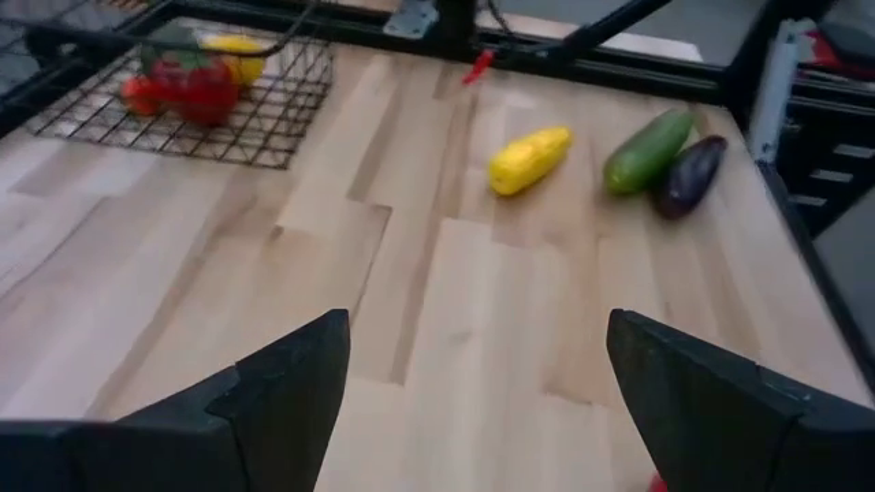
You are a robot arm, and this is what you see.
**Question:** Which way must you shift to be aligned with the green cucumber at pixel x=636, y=164: left or right?
**Answer:** Right.

**Question:** Looking down the gripper's axis, how far ahead of the tips is the green cucumber at pixel x=636, y=164?
**Answer:** Roughly 0.307 m.

